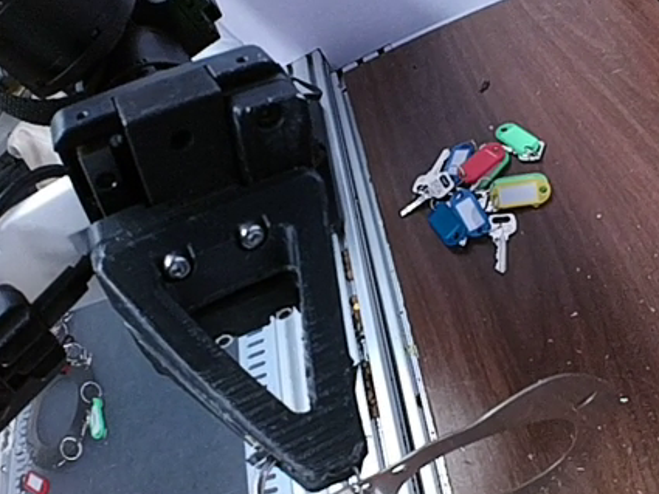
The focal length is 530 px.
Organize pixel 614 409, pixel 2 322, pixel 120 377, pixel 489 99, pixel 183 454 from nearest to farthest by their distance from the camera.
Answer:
pixel 2 322 < pixel 614 409 < pixel 183 454 < pixel 489 99 < pixel 120 377

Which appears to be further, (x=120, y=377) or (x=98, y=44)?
(x=120, y=377)

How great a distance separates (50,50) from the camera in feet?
0.516

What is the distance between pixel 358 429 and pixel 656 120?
15.92 inches

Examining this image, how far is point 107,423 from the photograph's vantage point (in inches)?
19.26

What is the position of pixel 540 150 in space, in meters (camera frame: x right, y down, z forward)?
(0.177, -0.082, 0.415)

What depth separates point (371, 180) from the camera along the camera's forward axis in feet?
1.626

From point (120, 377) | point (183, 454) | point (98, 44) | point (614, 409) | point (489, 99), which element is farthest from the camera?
point (120, 377)

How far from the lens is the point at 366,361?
1.291 ft

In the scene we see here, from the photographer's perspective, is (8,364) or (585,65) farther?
(585,65)

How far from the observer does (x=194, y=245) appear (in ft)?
0.429

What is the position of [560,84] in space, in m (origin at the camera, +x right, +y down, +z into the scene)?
(0.215, -0.155, 0.446)

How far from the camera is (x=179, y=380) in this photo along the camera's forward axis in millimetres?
132

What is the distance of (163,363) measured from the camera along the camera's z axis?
0.133 meters

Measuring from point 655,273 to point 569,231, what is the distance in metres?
0.074

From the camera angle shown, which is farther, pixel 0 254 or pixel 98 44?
pixel 98 44

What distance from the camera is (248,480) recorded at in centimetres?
38.0

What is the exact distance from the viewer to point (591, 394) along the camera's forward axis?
29.6 cm

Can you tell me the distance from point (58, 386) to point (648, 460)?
0.601 metres

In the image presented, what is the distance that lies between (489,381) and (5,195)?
0.306 metres

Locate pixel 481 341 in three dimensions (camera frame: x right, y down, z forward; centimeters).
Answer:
(10.7, 6.6, 35.6)

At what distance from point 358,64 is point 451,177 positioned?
249 mm

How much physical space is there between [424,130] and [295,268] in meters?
0.384
